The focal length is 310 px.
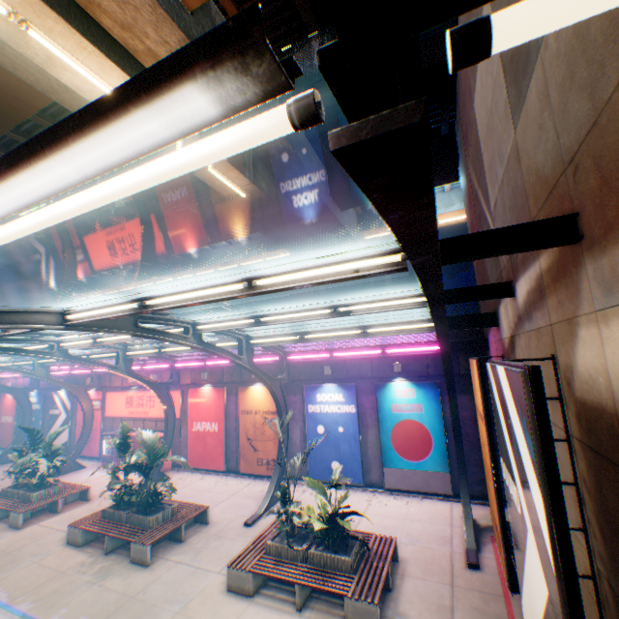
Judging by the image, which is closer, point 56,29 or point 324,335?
point 56,29

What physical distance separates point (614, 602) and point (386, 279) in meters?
33.0

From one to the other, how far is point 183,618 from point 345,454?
8.25 m

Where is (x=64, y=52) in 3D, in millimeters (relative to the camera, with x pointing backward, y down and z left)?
(-6508, -5399, 5155)

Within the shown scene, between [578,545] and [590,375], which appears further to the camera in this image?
[578,545]

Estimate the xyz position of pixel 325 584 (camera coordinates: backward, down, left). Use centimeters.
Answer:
(-716, 637, -37)

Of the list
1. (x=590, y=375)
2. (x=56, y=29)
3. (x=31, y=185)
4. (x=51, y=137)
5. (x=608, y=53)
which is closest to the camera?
(x=51, y=137)

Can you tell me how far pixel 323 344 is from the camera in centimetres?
1530

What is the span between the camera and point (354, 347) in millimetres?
14422

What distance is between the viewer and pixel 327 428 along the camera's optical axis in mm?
14516

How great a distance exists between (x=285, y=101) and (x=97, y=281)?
1098 inches

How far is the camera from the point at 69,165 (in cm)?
121

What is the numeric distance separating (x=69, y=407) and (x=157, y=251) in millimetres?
13175

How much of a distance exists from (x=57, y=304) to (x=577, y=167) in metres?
41.1

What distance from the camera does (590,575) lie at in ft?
12.9

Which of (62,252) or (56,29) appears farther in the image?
(62,252)

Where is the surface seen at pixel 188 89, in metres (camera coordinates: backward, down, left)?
(-0.91, -0.65, 0.36)

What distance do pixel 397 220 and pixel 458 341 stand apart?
11567mm

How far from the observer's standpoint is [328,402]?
1466 centimetres

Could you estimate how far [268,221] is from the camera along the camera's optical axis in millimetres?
14844

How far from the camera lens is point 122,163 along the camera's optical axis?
122cm

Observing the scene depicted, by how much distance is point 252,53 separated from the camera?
32.3 inches

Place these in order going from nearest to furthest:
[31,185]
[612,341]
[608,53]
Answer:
[31,185] → [608,53] → [612,341]
